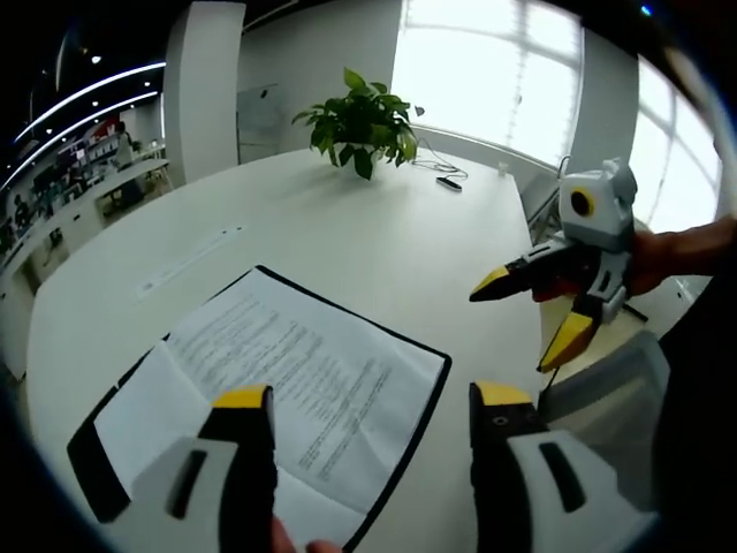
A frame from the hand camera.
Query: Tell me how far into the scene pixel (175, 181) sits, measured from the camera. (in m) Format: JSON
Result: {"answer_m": 1.94}
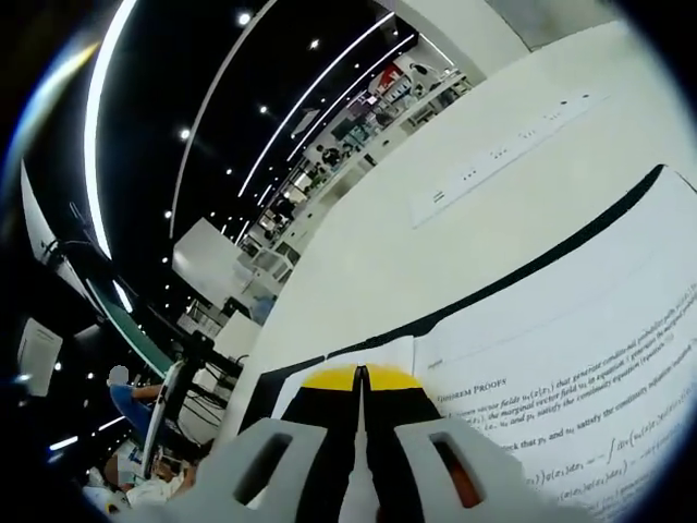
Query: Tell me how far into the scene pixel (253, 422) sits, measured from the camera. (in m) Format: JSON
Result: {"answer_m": 0.23}
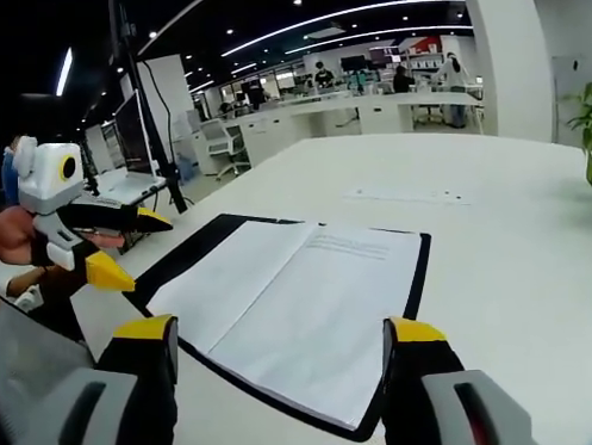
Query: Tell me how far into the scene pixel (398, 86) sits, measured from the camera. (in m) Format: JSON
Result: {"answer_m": 3.54}
